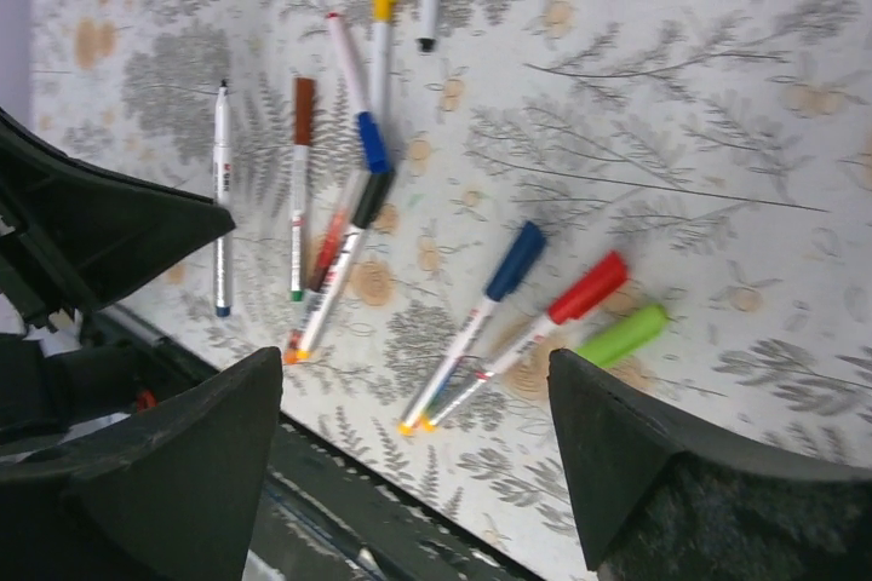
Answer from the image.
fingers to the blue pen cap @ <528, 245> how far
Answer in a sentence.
The separation between the fingertips and the blue pen cap @ <528, 245> measures 119 mm.
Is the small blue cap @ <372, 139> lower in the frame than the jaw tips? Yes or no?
No.
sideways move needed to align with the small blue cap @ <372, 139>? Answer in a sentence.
The side offset from the fingertips to the small blue cap @ <372, 139> works out to 24 mm to the left.
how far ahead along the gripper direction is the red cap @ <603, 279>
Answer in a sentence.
The remaining forward travel before the fingers are even with the red cap @ <603, 279> is 70 mm.
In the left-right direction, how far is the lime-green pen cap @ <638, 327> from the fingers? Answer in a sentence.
To line the gripper up with the lime-green pen cap @ <638, 327>, it needs to move 95 mm to the right.
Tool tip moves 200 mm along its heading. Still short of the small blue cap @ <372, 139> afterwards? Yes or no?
No.
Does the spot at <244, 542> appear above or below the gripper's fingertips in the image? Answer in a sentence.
The spot at <244, 542> appears below the gripper's fingertips in the image.
